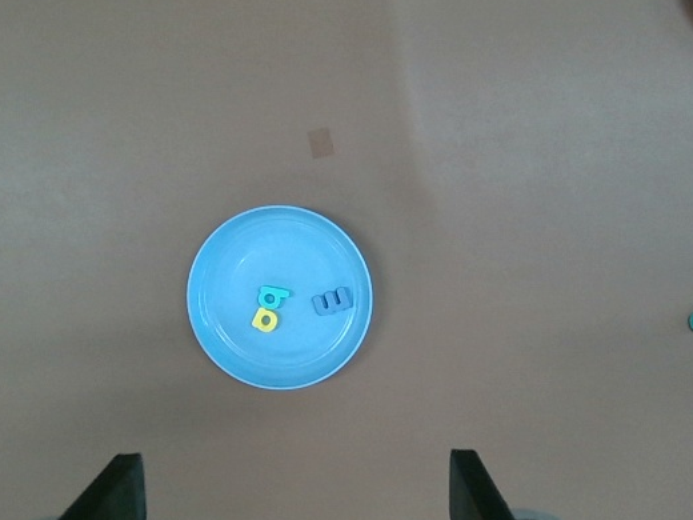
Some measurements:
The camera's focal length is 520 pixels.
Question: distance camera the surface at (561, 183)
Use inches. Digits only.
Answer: 21.9

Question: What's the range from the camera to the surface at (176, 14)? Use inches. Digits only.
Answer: 21.5

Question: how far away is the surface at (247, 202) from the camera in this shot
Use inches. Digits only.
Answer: 22.1

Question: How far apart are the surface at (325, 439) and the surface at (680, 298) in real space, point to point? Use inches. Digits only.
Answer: 16.5

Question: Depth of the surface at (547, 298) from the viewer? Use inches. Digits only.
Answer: 22.3

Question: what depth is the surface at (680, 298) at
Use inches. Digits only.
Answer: 22.3

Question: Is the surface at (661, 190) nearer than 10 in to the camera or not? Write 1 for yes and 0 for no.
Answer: 0

